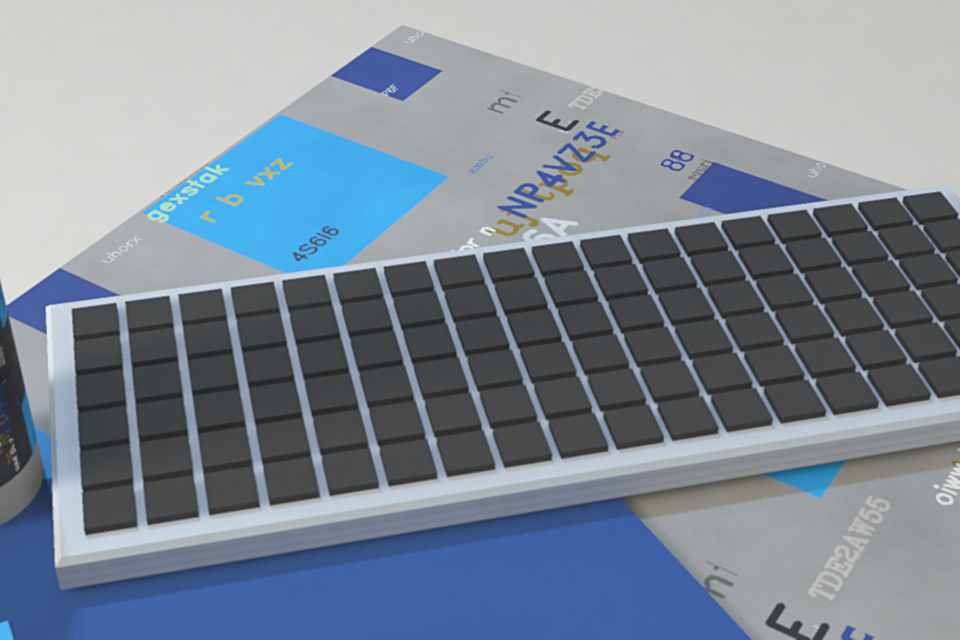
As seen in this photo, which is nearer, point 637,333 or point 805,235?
point 637,333

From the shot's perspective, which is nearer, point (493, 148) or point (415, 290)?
point (415, 290)

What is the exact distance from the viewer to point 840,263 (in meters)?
0.60

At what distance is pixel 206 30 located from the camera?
2270 millimetres

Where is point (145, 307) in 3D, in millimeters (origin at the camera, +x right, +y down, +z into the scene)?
(-120, -4, 574)

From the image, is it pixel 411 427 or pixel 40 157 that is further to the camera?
pixel 40 157

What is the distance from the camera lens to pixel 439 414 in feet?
1.74

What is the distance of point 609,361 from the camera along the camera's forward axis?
552 mm

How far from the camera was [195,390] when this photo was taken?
1.770 ft

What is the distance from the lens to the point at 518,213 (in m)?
0.65

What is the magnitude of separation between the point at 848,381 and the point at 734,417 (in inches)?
1.78

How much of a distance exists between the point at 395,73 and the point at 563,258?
18.2cm

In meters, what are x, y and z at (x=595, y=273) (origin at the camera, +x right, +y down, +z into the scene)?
(0.043, -0.017, 0.592)

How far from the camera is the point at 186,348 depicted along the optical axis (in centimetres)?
55.6

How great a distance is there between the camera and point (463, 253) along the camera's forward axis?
0.60 metres

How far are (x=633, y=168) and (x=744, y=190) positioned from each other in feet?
0.16

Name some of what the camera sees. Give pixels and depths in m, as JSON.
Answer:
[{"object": "keyboard", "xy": [497, 381], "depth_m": 0.543}]

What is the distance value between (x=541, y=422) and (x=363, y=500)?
68 mm
